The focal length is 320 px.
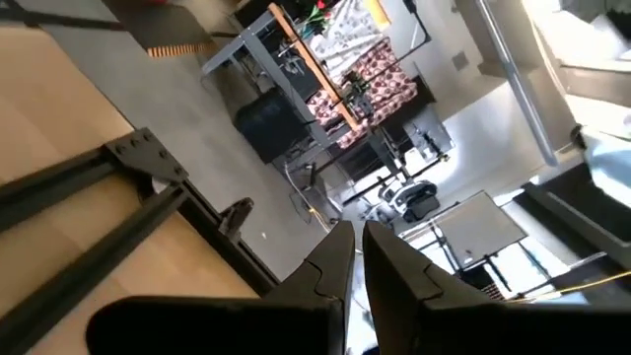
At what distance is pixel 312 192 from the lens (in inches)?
122.67

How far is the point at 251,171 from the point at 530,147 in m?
3.20

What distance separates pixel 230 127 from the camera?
8.280ft

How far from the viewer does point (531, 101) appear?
3346 millimetres

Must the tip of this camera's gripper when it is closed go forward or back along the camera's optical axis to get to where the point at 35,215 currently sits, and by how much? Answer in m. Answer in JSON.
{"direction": "forward", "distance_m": 0.079}

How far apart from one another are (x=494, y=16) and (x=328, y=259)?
3.85 meters

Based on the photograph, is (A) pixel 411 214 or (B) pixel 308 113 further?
(A) pixel 411 214

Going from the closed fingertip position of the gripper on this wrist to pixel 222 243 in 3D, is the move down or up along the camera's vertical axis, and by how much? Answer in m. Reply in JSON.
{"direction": "down", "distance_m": 0.043}

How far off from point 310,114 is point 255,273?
2476 mm

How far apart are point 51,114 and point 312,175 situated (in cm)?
303.2

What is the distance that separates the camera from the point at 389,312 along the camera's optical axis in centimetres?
6.0

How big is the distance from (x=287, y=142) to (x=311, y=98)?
0.56 metres

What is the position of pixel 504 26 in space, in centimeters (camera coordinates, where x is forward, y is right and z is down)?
(312.7, 183.9, -153.2)

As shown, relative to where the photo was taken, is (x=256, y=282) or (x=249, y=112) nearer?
(x=256, y=282)

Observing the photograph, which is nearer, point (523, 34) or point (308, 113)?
point (308, 113)

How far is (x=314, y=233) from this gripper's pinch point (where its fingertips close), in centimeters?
266.7

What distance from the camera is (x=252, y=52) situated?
269.1 cm

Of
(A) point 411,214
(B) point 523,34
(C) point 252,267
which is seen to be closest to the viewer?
(C) point 252,267

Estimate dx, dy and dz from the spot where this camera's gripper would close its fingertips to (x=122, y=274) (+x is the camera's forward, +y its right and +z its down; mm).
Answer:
(113, -148, 47)

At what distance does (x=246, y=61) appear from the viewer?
9.702ft

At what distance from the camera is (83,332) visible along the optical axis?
18.3 cm

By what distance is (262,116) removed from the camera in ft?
8.50

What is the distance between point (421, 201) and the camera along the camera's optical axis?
14.221 ft

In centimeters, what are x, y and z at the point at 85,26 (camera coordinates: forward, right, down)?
(173.4, -128.0, -85.0)

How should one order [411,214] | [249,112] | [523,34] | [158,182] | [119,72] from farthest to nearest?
[411,214] → [523,34] → [249,112] → [119,72] → [158,182]

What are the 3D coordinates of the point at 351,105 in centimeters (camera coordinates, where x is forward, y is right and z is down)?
(299.2, 30.9, -71.1)

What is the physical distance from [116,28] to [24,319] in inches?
93.60
